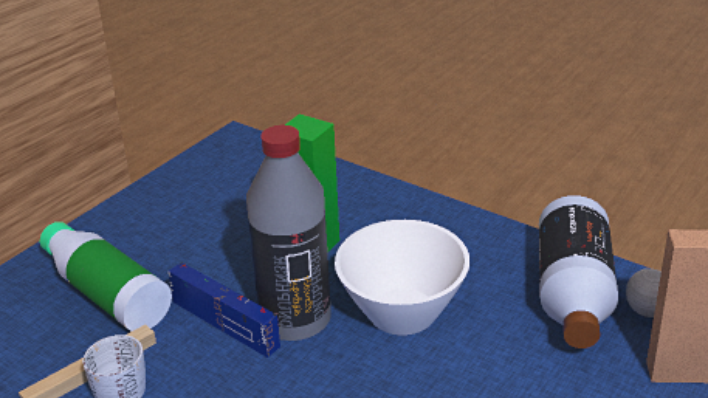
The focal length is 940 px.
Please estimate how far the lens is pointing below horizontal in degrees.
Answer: About 35°.
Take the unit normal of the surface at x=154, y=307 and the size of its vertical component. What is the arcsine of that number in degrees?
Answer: About 0°.
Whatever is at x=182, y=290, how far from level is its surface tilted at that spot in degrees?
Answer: About 90°.
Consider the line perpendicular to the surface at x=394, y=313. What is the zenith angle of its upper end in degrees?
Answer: About 66°.
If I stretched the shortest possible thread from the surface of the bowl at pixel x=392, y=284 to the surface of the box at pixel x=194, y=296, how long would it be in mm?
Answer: About 60mm.
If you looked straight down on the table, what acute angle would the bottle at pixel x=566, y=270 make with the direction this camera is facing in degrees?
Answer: About 11°.
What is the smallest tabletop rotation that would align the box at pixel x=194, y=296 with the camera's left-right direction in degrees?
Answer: About 40°.
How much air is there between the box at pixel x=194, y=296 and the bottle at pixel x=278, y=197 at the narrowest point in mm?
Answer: About 5mm.
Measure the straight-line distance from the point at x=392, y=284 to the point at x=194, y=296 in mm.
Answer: About 177mm.
